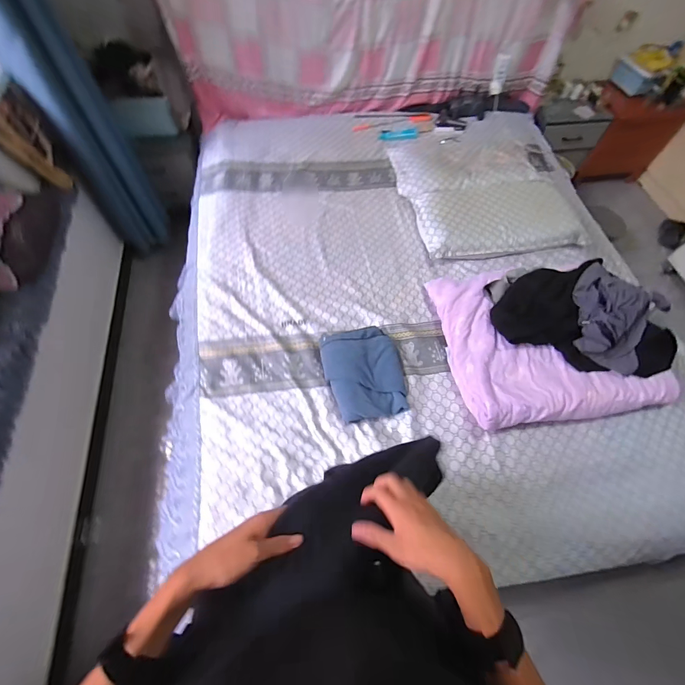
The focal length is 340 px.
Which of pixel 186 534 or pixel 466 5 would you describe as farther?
pixel 466 5

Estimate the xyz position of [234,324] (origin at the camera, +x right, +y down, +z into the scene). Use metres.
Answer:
(-0.384, -0.064, 1.221)

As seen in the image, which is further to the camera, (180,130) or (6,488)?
(180,130)

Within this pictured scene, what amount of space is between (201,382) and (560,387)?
3.717 ft

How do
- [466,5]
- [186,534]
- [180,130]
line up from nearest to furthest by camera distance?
[186,534]
[466,5]
[180,130]

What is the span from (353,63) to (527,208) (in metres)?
1.10

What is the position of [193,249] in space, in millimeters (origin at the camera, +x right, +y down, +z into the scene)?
(-622, -390, 1438)

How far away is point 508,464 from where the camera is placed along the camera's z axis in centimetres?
102.6

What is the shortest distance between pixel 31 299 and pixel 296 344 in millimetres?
970

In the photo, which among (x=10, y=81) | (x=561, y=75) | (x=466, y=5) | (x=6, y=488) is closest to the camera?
(x=6, y=488)

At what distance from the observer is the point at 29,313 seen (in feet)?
4.00

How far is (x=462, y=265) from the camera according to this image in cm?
144.1

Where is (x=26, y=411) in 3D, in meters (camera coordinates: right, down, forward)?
(-1.049, 0.228, 1.139)

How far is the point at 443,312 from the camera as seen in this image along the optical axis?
1.24 m

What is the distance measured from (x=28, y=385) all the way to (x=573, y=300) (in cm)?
186.0

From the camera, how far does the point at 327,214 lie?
1.54 meters

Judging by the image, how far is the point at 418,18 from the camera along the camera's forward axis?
61.38 inches

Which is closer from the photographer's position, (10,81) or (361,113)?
(10,81)

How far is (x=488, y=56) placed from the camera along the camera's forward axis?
1730mm

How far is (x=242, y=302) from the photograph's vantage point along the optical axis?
4.173 feet

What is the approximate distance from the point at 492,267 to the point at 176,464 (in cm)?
138.3

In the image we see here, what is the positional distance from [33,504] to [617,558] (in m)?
1.78

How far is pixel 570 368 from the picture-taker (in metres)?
1.11
